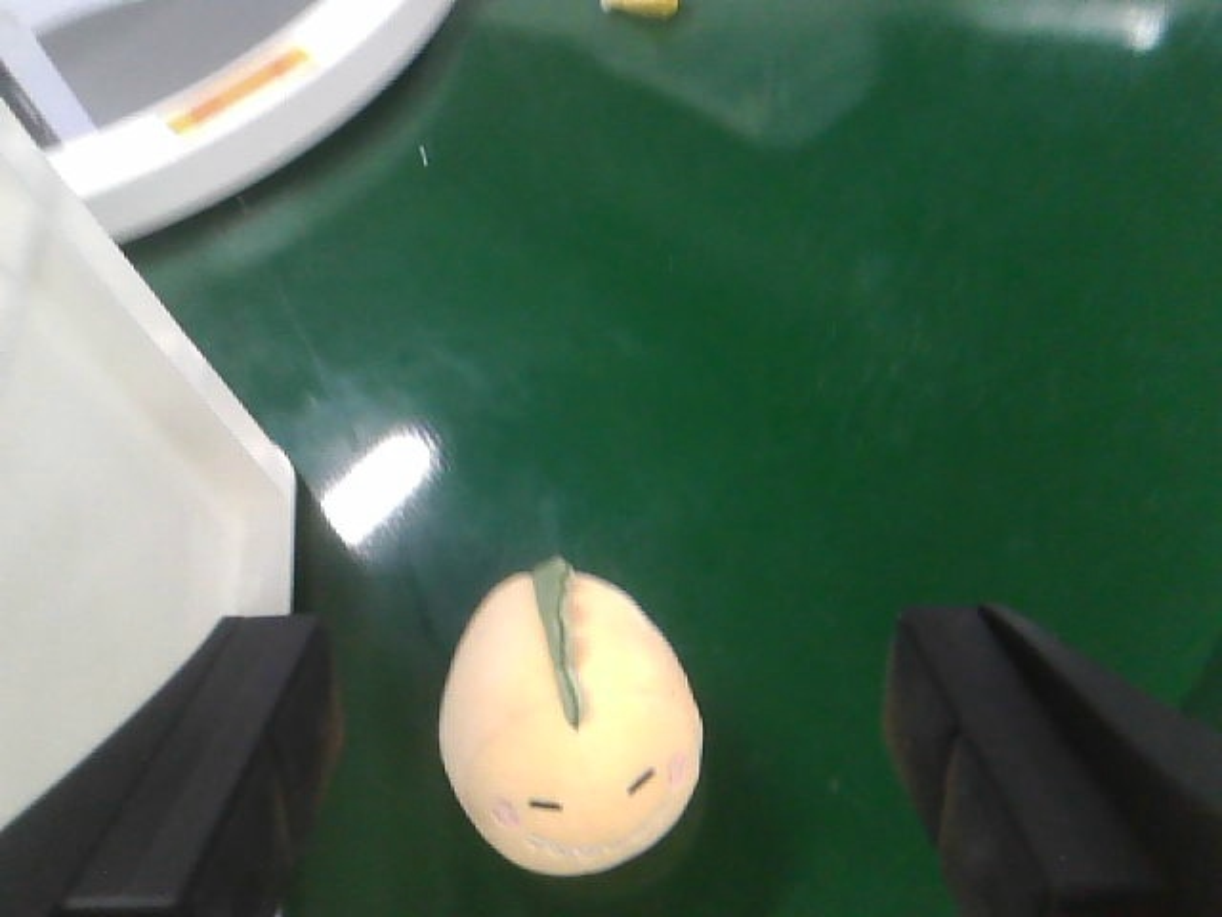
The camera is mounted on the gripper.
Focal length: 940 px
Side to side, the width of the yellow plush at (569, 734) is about 7.3 cm.
